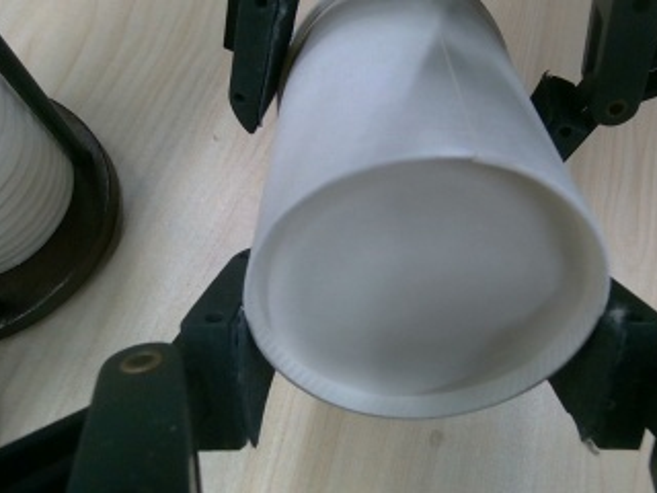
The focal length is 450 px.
**Find which of the cup at (419,206) and point (23,130) lies farther from the camera.**
point (23,130)

**Find which of point (354,190) and point (187,144) lies farther from the camera.**
point (187,144)

**Find which of point (3,430) and point (405,286) lies farther from the camera.**
point (3,430)

**Find which of point (538,130) and point (395,428) lies farther from the camera.**
point (395,428)

**Let me check the distance from point (538,130) to the cup at (419,206). [inches] Just the number.**
1.0

**Tell me the distance between point (3,430) and point (23,130). [inches] Just the number.**
4.1

